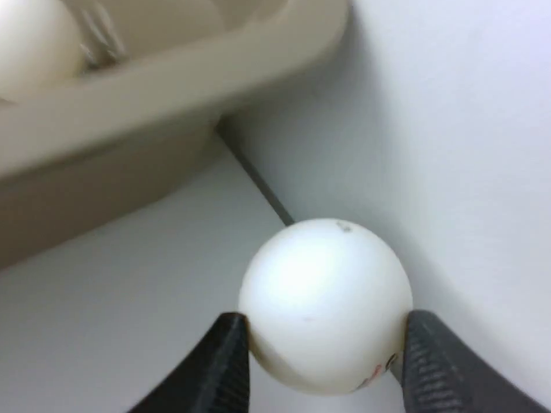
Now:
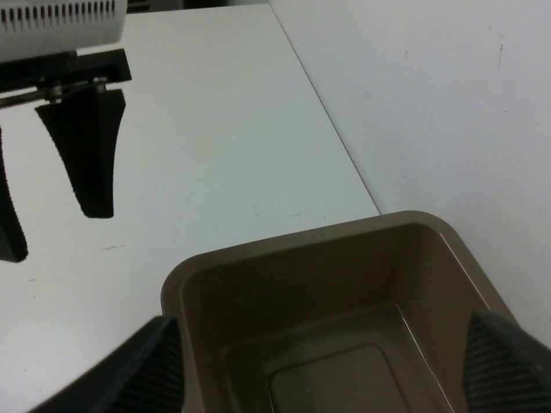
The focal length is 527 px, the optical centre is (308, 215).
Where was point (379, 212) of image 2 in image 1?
out of view
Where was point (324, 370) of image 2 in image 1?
out of view
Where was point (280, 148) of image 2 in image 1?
out of view
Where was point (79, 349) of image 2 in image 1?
out of view
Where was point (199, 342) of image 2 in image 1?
out of view
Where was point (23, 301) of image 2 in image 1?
out of view
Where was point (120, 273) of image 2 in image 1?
out of view
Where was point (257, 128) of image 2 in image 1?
out of view
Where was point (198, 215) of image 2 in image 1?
out of view
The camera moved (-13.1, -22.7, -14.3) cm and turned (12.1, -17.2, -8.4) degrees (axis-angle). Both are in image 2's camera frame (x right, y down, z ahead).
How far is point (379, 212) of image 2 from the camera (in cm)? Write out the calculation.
Same point in image 1: out of view, so can't triangulate
Depth: about 57.0 cm
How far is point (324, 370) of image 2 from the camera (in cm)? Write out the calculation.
Same point in image 1: out of view, so can't triangulate
Depth: about 43.0 cm
